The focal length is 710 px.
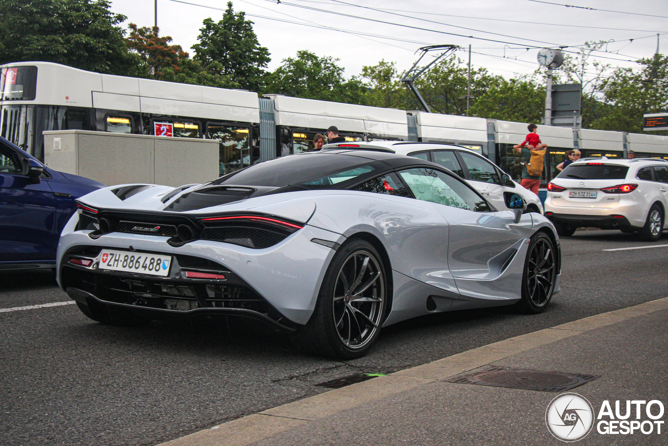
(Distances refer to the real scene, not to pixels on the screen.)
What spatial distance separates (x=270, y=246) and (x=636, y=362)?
7.22 ft

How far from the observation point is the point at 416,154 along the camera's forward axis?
9.76m

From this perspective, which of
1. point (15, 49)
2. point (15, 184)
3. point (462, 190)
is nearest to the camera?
point (462, 190)

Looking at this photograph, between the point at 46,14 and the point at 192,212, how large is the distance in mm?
37654

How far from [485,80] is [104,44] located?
37.8 m

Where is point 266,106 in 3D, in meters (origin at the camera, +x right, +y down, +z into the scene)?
(-1.67, -2.87, 17.41)

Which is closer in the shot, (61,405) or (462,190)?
(61,405)

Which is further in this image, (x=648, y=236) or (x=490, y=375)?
(x=648, y=236)

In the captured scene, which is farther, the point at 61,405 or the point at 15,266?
the point at 15,266

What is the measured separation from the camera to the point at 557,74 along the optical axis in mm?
52656

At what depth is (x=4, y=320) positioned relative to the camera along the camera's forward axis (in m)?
5.36

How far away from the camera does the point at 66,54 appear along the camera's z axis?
37.1 meters

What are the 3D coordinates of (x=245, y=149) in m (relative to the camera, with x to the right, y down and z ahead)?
(-2.12, -1.76, 16.92)

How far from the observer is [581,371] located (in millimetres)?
3875

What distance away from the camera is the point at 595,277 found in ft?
28.5

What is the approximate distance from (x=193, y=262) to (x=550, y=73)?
2541 centimetres

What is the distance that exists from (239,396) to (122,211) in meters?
1.43

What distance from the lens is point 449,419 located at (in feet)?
10.1

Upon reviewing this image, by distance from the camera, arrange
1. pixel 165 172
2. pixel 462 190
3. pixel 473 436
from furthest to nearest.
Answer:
pixel 165 172 → pixel 462 190 → pixel 473 436

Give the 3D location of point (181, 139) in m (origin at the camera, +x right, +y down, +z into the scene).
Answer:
(-2.69, -1.47, 12.42)

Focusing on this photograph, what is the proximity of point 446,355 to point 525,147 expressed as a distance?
13051 millimetres

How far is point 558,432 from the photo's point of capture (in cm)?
295

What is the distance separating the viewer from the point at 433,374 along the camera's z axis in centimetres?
384
